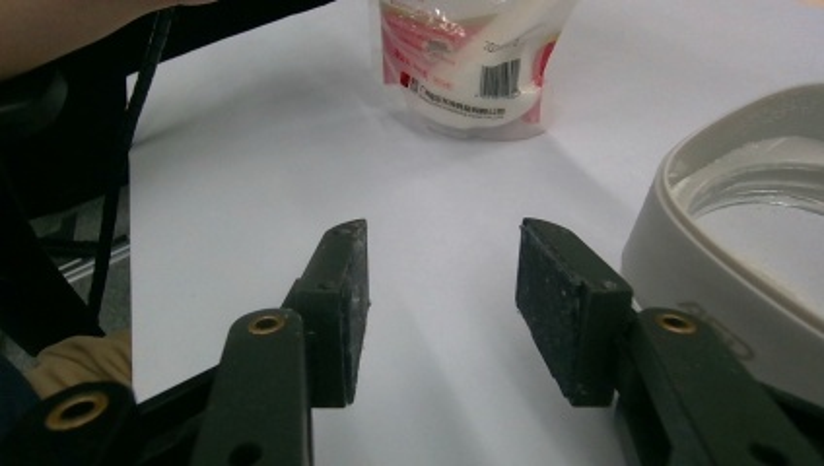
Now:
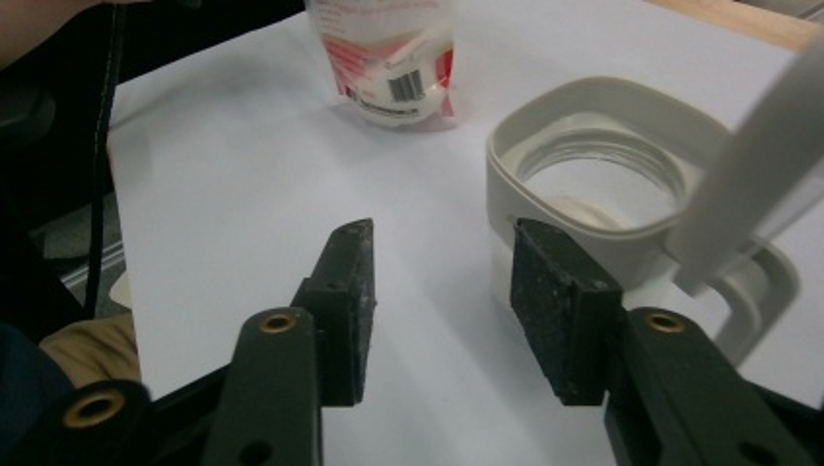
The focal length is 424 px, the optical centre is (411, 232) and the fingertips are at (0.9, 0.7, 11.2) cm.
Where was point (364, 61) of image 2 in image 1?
[450, 39]
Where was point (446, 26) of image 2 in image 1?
[565, 8]
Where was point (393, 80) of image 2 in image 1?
[489, 68]
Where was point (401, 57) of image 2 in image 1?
[509, 38]
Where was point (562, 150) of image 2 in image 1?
[739, 190]
